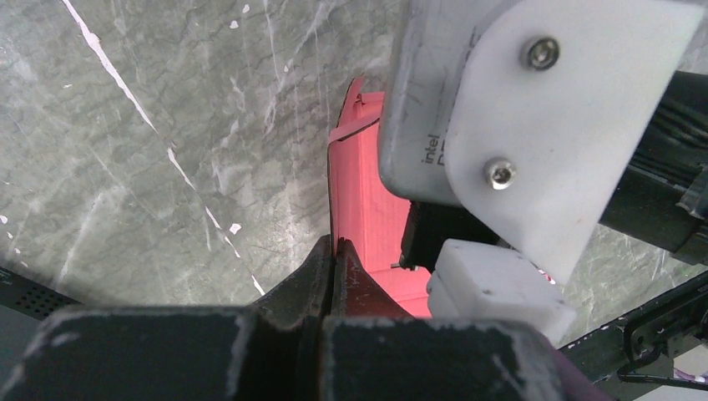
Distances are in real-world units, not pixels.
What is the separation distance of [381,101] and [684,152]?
0.509 feet

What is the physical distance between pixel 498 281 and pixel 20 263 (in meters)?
0.276

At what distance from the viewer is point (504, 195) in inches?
2.52

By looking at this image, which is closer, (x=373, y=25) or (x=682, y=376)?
(x=373, y=25)

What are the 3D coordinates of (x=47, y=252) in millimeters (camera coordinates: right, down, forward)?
(-187, 31, 218)

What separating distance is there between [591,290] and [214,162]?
33.8 cm

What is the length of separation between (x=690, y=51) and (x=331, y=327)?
36.1cm

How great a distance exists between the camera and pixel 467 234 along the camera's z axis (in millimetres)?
74

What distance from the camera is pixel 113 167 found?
210mm

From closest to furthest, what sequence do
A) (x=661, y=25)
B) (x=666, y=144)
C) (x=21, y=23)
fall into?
(x=661, y=25) → (x=666, y=144) → (x=21, y=23)

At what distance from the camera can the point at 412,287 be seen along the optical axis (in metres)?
0.283

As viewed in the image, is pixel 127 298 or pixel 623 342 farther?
pixel 623 342

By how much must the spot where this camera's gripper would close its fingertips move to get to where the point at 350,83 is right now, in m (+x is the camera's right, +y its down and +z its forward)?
(0.004, -0.090, 0.072)

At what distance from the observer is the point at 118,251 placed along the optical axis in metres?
0.226

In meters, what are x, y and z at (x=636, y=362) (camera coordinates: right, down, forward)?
(0.291, 0.165, 0.366)

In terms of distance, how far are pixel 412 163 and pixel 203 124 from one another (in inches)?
7.17

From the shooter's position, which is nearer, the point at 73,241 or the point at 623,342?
the point at 73,241

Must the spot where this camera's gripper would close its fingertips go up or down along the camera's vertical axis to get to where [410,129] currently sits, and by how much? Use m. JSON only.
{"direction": "up", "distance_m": 0.030}

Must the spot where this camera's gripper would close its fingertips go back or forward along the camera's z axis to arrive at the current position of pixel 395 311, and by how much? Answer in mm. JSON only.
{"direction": "back", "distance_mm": 71}

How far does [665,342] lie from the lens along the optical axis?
36.0cm

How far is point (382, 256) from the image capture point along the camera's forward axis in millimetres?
271

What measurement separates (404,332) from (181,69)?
0.700ft

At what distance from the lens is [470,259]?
0.216 ft

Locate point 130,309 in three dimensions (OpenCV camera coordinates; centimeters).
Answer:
(-2.2, 1.0, 3.5)

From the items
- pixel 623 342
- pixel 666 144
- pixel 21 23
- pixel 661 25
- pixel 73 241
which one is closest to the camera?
pixel 661 25

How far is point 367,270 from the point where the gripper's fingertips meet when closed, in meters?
0.128

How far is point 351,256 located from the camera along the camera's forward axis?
4.68 inches
